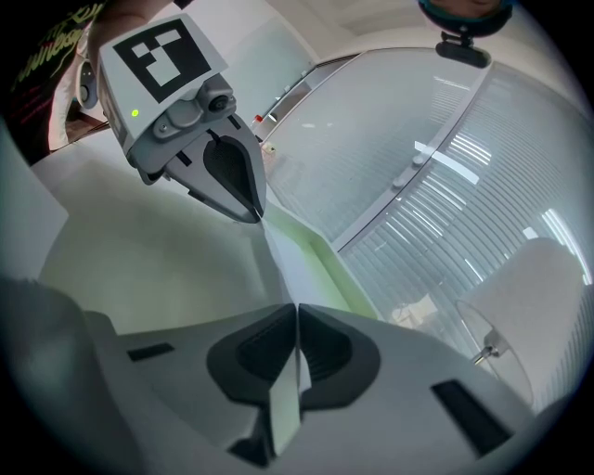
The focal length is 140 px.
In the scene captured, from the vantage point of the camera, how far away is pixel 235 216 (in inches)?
5.15

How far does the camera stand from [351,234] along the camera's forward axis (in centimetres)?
37.1

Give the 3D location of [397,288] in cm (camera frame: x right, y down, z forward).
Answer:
(24.1, 12.3, 28.5)

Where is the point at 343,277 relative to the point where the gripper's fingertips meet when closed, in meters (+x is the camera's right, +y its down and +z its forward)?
(0.115, 0.042, 0.203)

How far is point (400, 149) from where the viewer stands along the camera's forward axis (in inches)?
13.44

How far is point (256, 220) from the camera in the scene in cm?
14.7

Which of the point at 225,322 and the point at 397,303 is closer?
the point at 225,322

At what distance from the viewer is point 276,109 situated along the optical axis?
1.34m

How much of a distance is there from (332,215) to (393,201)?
189mm

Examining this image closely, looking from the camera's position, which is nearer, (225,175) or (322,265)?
(225,175)

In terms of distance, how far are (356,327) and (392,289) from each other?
1.035 feet

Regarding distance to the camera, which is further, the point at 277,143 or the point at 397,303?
the point at 277,143

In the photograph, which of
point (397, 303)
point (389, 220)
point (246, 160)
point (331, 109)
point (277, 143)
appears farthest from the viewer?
point (277, 143)

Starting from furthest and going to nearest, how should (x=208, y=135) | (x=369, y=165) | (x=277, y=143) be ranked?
(x=277, y=143) → (x=369, y=165) → (x=208, y=135)

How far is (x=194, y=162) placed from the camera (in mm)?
90

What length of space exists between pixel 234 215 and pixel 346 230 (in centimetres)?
32.2

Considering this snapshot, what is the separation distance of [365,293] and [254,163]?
30.8 centimetres

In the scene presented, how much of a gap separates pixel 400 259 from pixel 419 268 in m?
0.05

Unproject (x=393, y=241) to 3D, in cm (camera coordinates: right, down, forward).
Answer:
(24.6, 1.2, 32.1)

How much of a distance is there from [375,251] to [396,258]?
5.8cm

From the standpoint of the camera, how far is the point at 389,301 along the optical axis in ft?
0.95

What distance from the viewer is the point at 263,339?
0.06m

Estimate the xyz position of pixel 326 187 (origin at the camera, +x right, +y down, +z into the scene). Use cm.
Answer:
(10.7, -18.2, 49.9)

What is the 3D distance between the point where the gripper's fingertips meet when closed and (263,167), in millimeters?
139

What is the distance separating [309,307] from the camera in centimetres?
10.1

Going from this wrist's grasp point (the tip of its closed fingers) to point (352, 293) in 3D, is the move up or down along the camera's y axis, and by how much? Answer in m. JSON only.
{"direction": "down", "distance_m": 0.073}

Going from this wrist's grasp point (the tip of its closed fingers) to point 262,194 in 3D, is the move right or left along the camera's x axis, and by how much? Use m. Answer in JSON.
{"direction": "left", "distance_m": 0.032}
